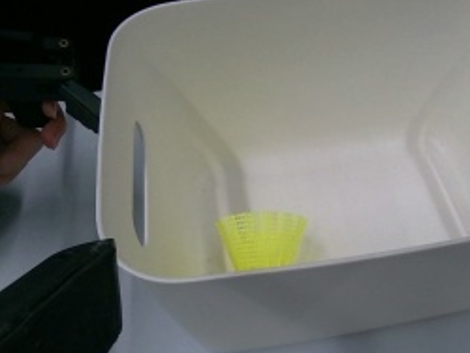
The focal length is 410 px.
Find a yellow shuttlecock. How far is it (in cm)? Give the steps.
Position in the image: (262, 233)
Endpoints: (224, 243), (301, 235)
Apparent size = sqrt((301 - 224)**2 + (243 - 235)**2) = 77 px
Actual size ~ 5.4 cm
Distance from the camera = focal length * actual size / apparent size = 410 * 5.4 / 77 = 28.8 cm
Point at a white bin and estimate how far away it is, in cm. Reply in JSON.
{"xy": [393, 115], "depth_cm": 35.0}
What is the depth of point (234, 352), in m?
0.278
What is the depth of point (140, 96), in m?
0.253
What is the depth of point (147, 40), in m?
0.249
